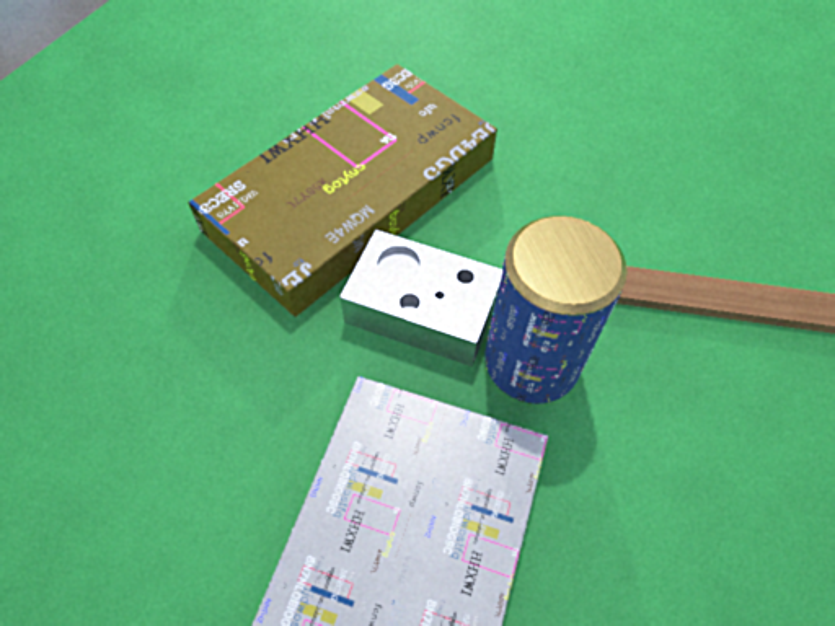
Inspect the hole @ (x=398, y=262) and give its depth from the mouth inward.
8 mm
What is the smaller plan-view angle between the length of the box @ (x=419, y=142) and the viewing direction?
43°
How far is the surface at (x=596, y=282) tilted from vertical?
90°
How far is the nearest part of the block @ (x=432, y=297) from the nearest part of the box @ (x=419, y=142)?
4 mm
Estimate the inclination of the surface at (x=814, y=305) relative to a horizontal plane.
0°
